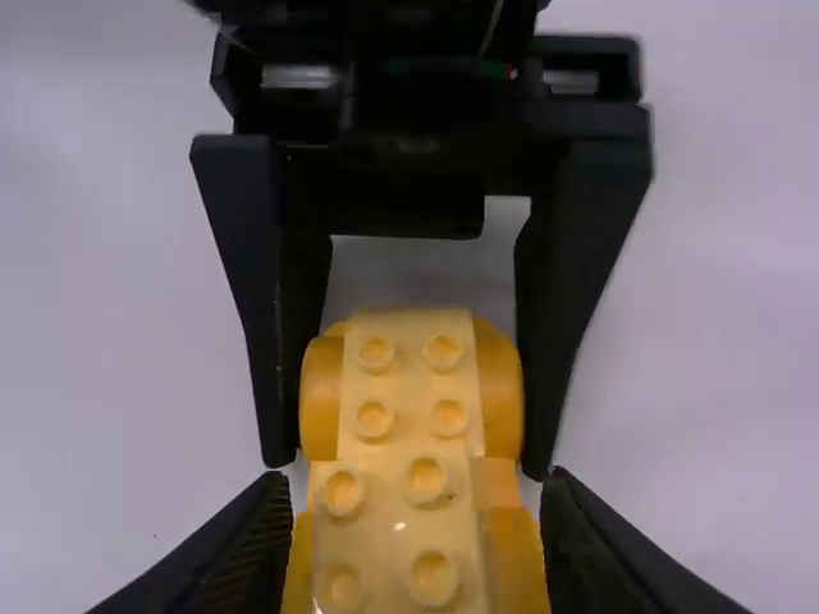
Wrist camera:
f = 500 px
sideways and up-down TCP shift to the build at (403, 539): 0.2cm to the left; 0.6cm down
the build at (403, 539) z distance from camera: 9.4cm
